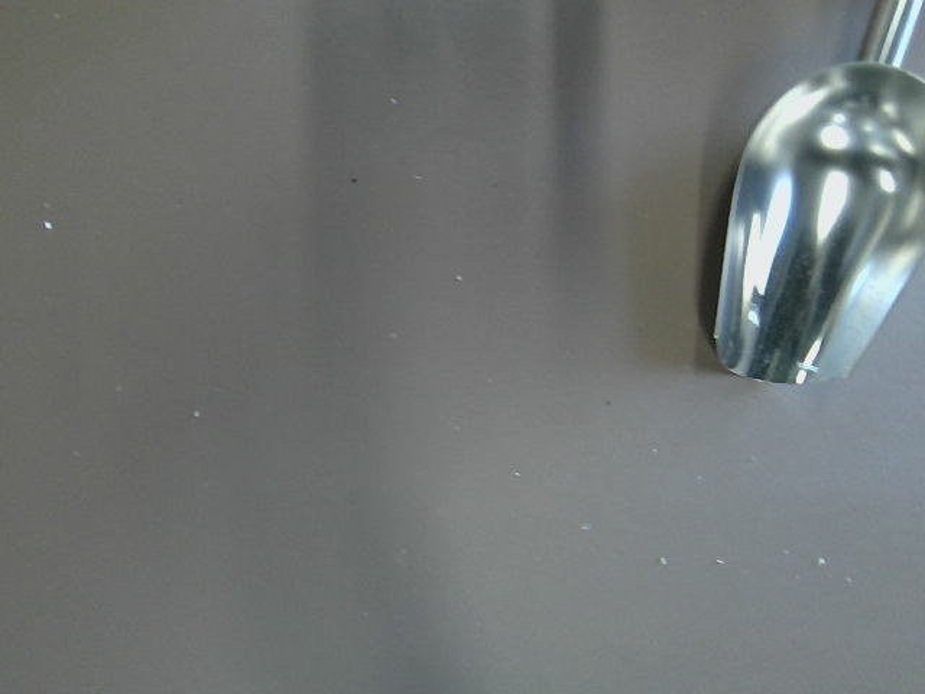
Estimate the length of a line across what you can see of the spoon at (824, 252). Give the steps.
Real size ≈ 14.4 cm
Edges: (808, 380), (848, 63)
Size in the image = √((848 - 808)² + (380 - 63)²) = 320 px
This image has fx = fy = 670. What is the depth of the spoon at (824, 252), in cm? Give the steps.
Depth = focal length × real size / size in the image = 670 × 14.4 / 320 = 30.1 cm
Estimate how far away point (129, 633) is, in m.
0.32
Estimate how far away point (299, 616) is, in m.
0.33
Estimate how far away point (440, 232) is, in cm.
32.8
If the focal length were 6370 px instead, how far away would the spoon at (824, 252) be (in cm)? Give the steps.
Depth = focal length × real size / size in the image = 6370 × 14.4 / 320 = 286.6 cm
